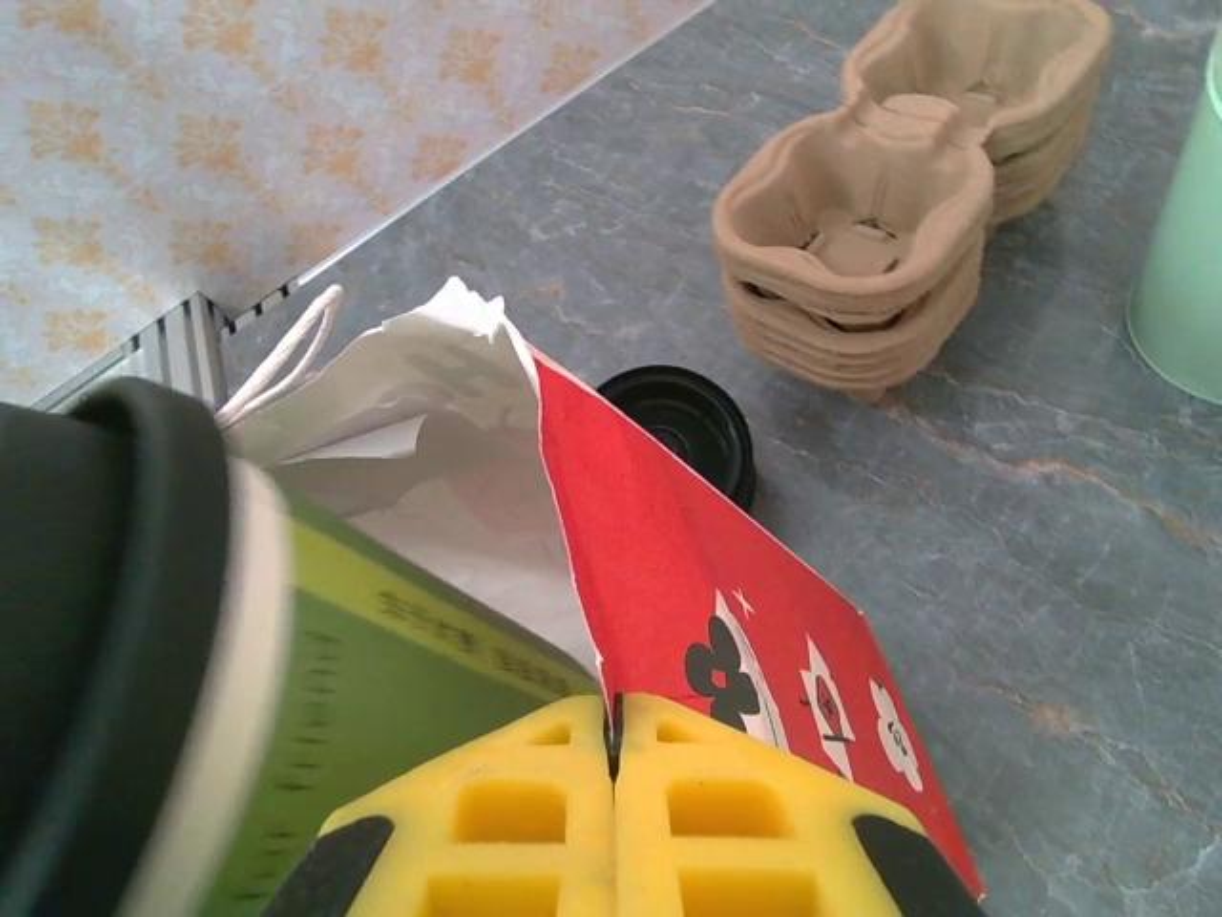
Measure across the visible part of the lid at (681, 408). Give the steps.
Actual size ≈ 7.6 cm
Opposite edges: (633, 369), (753, 467)
Size in pixels = √((753 − 633)² + (467 − 369)²) = 155 px
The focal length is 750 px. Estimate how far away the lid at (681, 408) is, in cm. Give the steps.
Distance from the camera = focal length × actual size / size in pixels = 750 × 7.6 / 155 = 36.8 cm
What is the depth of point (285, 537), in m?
0.089
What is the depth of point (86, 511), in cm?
7.5
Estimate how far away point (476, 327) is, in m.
0.112
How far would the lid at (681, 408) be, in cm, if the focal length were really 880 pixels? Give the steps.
Distance from the camera = focal length × actual size / size in pixels = 880 × 7.6 / 155 = 43.1 cm
